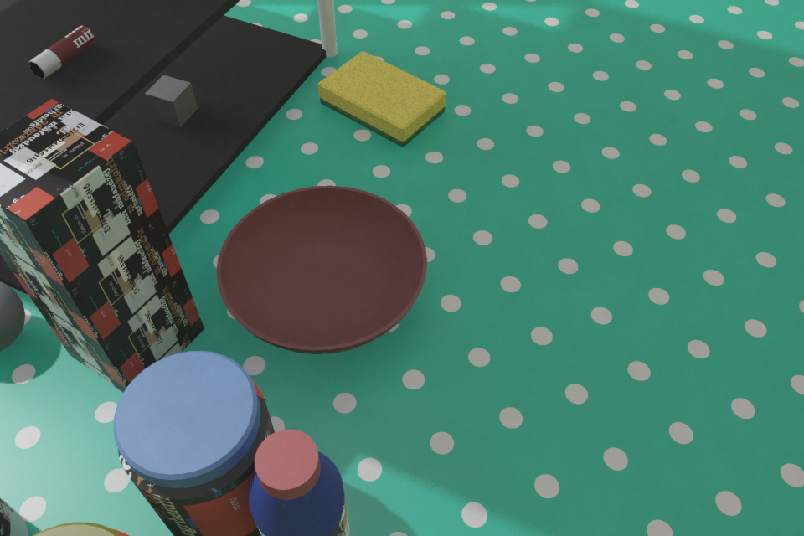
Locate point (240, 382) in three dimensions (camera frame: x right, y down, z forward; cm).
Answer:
(-8.7, 6.2, 38.1)

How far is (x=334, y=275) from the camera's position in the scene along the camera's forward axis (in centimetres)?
57.2

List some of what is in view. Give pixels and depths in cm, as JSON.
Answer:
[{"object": "bowl", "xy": [322, 269], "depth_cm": 57.6}, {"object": "jar", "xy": [193, 441], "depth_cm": 36.0}]

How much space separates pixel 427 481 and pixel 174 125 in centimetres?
41.8

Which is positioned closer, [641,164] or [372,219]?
[372,219]

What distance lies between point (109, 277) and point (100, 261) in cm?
1.5

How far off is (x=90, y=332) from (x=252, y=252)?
15.4 cm

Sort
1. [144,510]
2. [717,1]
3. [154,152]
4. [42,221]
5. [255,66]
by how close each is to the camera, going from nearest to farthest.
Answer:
1. [42,221]
2. [144,510]
3. [154,152]
4. [255,66]
5. [717,1]

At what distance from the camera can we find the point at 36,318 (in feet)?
1.800

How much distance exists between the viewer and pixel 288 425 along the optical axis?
0.495 meters

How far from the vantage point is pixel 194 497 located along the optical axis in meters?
0.362

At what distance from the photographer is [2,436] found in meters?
0.488

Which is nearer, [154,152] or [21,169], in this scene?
[21,169]

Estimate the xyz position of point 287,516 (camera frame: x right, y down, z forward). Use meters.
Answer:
(-0.056, 0.121, 0.345)

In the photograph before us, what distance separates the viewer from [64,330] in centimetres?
47.8

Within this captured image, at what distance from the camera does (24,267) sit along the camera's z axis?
0.422 metres

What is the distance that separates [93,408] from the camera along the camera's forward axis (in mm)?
502

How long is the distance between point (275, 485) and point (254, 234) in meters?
0.277
